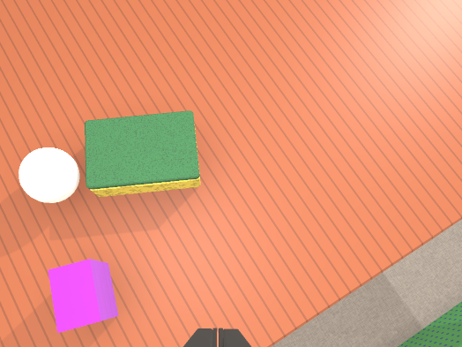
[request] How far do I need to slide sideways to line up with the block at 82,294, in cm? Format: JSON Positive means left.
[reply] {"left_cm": 8.9}
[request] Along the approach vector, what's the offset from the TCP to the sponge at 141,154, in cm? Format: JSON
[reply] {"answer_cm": 12.0}
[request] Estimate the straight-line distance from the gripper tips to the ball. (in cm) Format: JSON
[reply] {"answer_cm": 17.4}
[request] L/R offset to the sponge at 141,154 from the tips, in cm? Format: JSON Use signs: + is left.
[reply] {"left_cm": 5.9}
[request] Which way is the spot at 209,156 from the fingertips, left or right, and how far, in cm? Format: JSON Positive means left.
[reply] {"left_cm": 0.8}
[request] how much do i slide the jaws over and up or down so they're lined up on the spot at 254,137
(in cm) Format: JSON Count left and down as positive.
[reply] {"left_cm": -3.1, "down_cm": -10.2}
